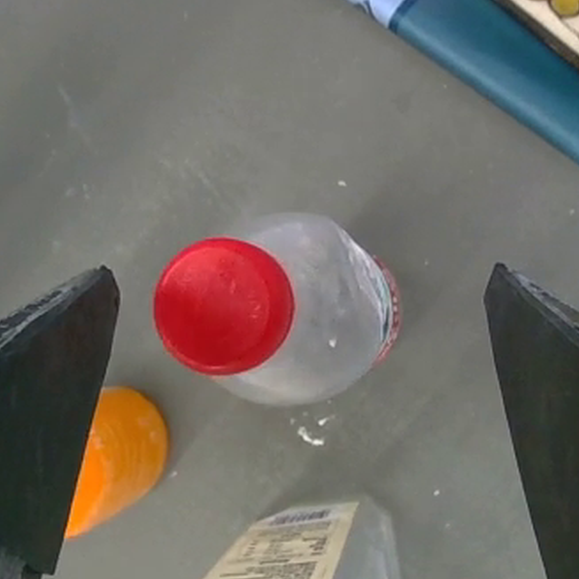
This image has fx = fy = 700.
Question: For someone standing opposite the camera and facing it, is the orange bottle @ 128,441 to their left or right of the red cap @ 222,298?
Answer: right

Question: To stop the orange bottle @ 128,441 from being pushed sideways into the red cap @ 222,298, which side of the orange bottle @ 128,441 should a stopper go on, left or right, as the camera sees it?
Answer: right

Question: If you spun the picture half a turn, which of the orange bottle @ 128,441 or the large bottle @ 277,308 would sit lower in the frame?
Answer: the large bottle

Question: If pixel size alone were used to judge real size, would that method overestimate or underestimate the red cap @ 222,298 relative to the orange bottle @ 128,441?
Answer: overestimate

